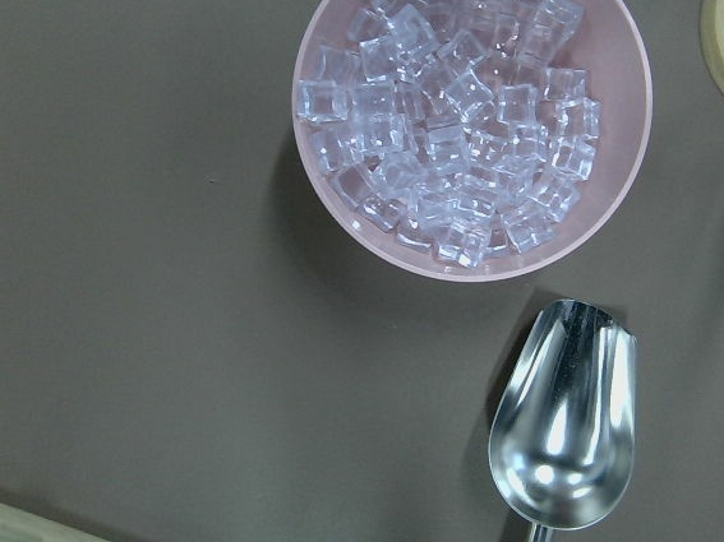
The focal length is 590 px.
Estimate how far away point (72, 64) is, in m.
0.42
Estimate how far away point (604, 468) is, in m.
0.39
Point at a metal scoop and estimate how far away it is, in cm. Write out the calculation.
Position in the image: (563, 430)
Edges: (495, 419), (634, 422)
Span in the image = sqrt((634 - 495)^2 + (422 - 419)^2) = 139 px
Actual span ≈ 9.5 cm
Depth = focal length * actual span / span in the image = 590 * 9.5 / 139 = 40.3 cm
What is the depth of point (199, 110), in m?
0.42
